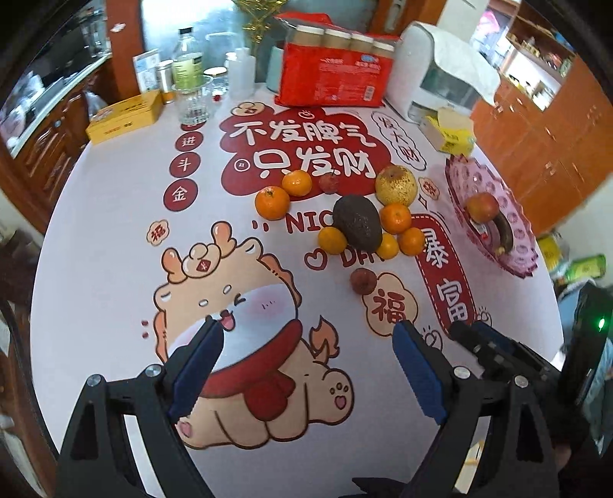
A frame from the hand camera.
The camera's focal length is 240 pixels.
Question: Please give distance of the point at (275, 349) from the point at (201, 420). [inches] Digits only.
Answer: 4.6

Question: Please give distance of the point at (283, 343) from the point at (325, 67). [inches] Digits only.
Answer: 19.8

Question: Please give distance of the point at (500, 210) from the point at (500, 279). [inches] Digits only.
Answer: 6.0

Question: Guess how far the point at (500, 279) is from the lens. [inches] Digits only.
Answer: 13.4

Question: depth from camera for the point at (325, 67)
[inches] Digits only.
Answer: 14.4

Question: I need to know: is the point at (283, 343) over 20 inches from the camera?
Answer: No

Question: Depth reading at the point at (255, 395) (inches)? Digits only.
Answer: 8.4

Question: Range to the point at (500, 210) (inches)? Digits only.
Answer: 14.4

